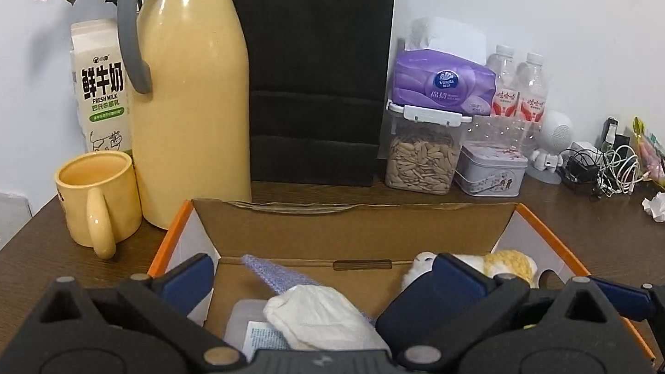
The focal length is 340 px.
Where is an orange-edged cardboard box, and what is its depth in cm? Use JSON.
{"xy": [360, 250], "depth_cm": 32.1}
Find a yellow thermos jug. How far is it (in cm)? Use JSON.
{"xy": [184, 49], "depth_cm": 28.1}
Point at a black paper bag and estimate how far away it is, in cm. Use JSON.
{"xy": [314, 10], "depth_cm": 40.1}
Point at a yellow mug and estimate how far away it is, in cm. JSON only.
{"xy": [97, 184], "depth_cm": 28.0}
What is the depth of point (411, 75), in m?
0.416
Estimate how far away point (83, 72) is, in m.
0.340
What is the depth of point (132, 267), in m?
0.290
